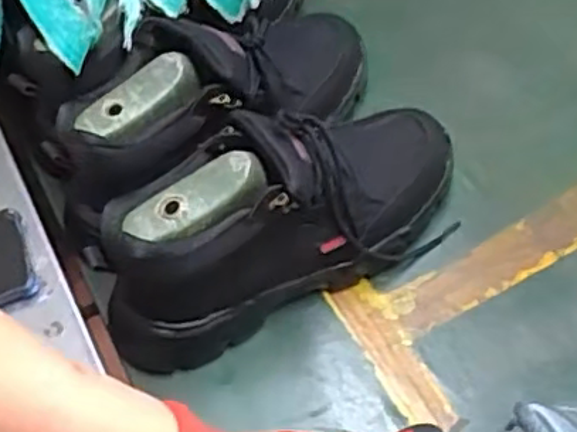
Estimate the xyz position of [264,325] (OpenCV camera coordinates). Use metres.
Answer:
(-0.019, 0.088, 0.659)

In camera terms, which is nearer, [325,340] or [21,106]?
[325,340]

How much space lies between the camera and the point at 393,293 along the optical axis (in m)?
0.674

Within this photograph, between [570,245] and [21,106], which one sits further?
[21,106]

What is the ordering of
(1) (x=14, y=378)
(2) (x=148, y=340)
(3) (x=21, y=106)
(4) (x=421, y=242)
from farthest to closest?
(3) (x=21, y=106) → (4) (x=421, y=242) → (2) (x=148, y=340) → (1) (x=14, y=378)

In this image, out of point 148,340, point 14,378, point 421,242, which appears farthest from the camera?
point 421,242

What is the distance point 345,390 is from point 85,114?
0.285 meters

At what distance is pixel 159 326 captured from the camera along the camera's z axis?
598 mm

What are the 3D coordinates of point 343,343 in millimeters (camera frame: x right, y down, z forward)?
(43, 100, 647)

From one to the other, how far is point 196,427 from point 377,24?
1.783 ft

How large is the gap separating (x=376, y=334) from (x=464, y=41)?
338mm

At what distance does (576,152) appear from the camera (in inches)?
30.88

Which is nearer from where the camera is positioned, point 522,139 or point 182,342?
point 182,342

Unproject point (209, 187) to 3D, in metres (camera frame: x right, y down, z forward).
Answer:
(-0.055, -0.019, 0.565)

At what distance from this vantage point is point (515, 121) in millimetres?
796

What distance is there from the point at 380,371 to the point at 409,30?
1.202 feet

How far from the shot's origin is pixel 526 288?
67.3cm

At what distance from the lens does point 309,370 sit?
24.98 inches

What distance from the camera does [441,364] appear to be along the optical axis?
63.4cm

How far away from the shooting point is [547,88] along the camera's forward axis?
31.92 inches

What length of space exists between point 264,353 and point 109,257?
0.166 meters

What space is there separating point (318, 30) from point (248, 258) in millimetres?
263

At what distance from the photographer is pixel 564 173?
77.6 centimetres
